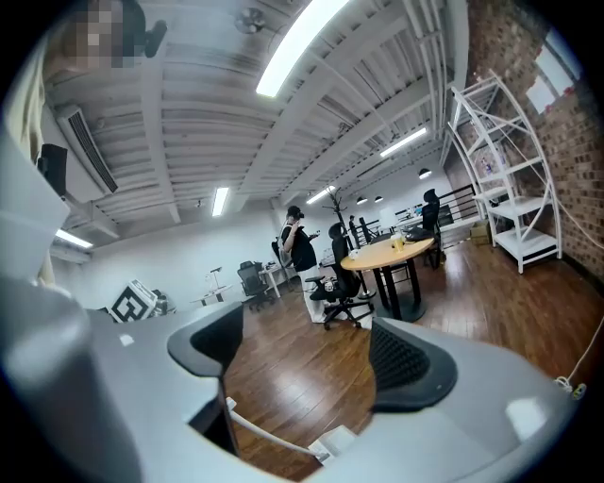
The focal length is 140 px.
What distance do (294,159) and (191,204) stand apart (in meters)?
2.78

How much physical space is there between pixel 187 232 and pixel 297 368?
3803 mm

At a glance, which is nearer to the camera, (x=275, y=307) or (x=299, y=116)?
(x=299, y=116)

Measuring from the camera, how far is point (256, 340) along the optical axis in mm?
1714

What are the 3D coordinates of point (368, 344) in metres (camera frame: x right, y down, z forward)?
(0.594, 0.972, 1.043)

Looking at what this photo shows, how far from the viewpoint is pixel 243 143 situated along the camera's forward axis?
6.640ft

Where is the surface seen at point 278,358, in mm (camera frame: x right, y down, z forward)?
(-251, 1283, 1226)

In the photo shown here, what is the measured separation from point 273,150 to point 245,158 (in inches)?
26.62

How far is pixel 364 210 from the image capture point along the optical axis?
4974 millimetres

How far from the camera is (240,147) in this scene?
2.07 metres

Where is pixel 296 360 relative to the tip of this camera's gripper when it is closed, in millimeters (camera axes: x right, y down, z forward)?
(-51, 1159, 1034)

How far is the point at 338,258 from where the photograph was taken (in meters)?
1.46

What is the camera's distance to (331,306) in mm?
1876

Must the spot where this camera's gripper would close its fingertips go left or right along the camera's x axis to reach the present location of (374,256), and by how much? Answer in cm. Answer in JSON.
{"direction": "right", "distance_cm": 66.5}

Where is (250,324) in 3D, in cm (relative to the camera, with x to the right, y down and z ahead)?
(-95.4, 158.9, 229.3)

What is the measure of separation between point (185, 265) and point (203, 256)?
0.51 meters

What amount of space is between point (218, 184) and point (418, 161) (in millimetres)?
5701

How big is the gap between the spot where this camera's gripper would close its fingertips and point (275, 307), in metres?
3.10

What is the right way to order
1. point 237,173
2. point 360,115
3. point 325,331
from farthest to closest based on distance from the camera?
point 237,173
point 360,115
point 325,331

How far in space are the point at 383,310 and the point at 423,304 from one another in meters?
0.45

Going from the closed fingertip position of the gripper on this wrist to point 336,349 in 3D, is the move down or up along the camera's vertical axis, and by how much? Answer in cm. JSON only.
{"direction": "down", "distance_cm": 102.2}

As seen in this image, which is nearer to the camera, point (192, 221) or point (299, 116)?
point (299, 116)

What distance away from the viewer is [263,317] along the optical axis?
96.31 inches

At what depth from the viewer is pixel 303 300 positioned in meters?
2.69

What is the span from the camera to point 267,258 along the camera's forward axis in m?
4.37

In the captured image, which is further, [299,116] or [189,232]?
[189,232]

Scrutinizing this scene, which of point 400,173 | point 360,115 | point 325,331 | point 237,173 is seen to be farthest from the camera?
point 400,173
